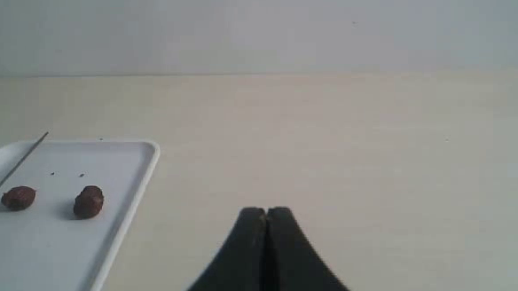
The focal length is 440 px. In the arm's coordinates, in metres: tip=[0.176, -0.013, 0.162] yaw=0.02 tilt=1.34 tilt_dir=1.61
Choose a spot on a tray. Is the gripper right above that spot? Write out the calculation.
Tray: pixel (63, 278)
Going straight down, the gripper lands: below the picture
Error right in the picture ≈ -0.170 m
Error up in the picture ≈ 0.141 m
Picture right, in the arm's axes = (cos(yaw), sin(yaw)) = (cos(0.02), sin(0.02)) = (1.000, 0.020)
Picture up, in the arm's axes = (-sin(yaw), cos(yaw)) = (-0.020, 1.000)
Move = error right * picture right + error up * picture up = -0.170 * (1.000, 0.020) + 0.141 * (-0.020, 1.000) = (-0.173, 0.138) m
New position = tip + move = (0.176, -0.013) + (-0.173, 0.138) = (0.003, 0.125) m
Length of the move = sqrt((-0.173)^2 + 0.138^2) = 0.221 m
Lined up (within 0.02 m)? 0.221 >= 0.02, so no
